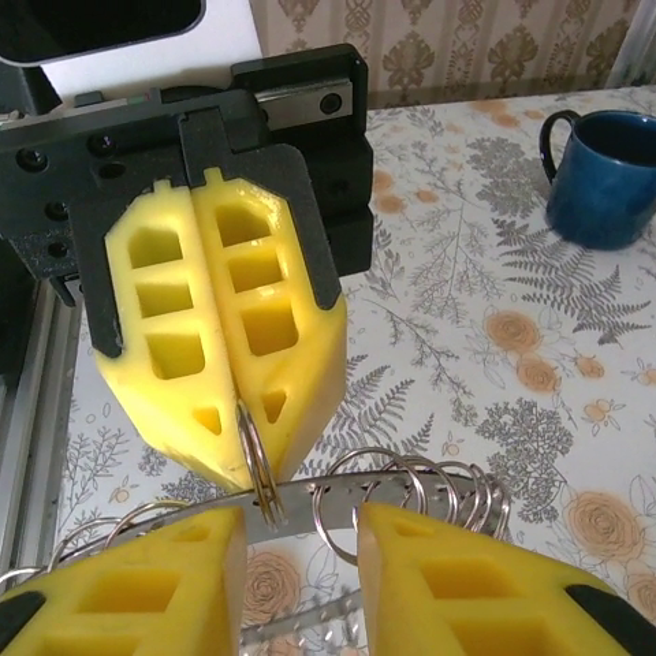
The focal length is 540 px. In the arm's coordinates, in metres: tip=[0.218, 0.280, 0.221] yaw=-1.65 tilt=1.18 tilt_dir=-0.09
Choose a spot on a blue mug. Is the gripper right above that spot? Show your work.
Blue mug: at (591, 178)
Spot straight below the gripper: below the image
Offset right in the image ~ 0.236 m
Offset up in the image ~ 0.329 m
Image right, in the arm's axes = (cos(yaw), sin(yaw)) = (cos(-1.65), sin(-1.65)) = (-0.079, -0.997)
Image up, in the arm's axes = (-sin(yaw), cos(yaw)) = (0.997, -0.079)
Move = offset right * image right + offset up * image up = 0.236 * (-0.079, -0.997) + 0.329 * (0.997, -0.079) = (0.309, -0.261) m
New position = tip + move = (0.218, 0.280) + (0.309, -0.261) = (0.527, 0.019) m
Distance to move = sqrt(0.309**2 + (-0.261)**2) = 0.404 m
Lined up (within 0.02 m)? 0.404 >= 0.02, so no
